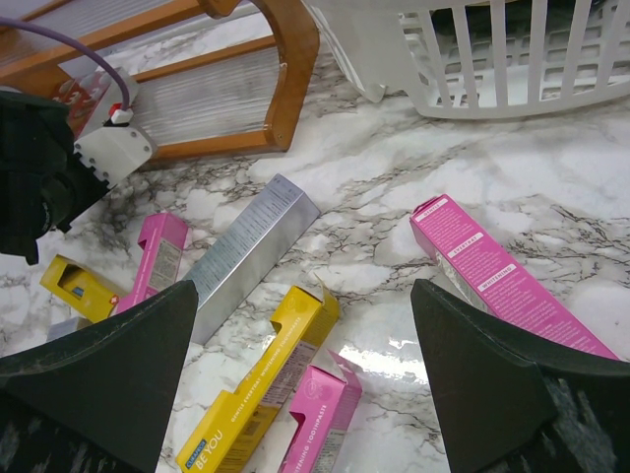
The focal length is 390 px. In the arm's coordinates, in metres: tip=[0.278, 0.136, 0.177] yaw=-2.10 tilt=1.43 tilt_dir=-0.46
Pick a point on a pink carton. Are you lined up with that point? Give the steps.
Pink carton: at (325, 403)
Spot straight below the gripper: (404, 373)
Offset right in the picture ≈ -0.047 m
Offset up in the picture ≈ -0.021 m
Picture right, in the arm's axes = (cos(yaw), sin(yaw)) = (cos(-2.10), sin(-2.10)) = (-0.505, -0.863)
Picture up, in the arm's axes = (-sin(yaw), cos(yaw)) = (0.863, -0.505)
Move = offset right × picture right + offset up × picture up = -0.047 × (-0.505, -0.863) + (-0.021) × (0.863, -0.505) = (0.006, 0.051) m
New position = tip + move = (0.278, 0.136) + (0.006, 0.051) = (0.284, 0.187) m
Length of the move = √(0.006² + 0.051²) = 0.051 m
Lined up (within 0.02 m)? 0.051 ≥ 0.02, so no
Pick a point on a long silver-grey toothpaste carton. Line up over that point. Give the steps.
Long silver-grey toothpaste carton: at (261, 236)
Spot straight below the gripper: (404, 373)
Offset right in the picture ≈ -0.102 m
Offset up in the picture ≈ 0.119 m
Picture right, in the arm's axes = (cos(yaw), sin(yaw)) = (cos(-2.10), sin(-2.10)) = (-0.505, -0.863)
Picture up, in the arm's axes = (-sin(yaw), cos(yaw)) = (0.863, -0.505)
Move = offset right × picture right + offset up × picture up = -0.102 × (-0.505, -0.863) + 0.119 × (0.863, -0.505) = (0.154, 0.028) m
New position = tip + move = (0.278, 0.136) + (0.154, 0.028) = (0.432, 0.164) m
Length of the move = √(0.154² + 0.028²) = 0.157 m
Already lined up (within 0.02 m)? 0.157 ≥ 0.02, so no
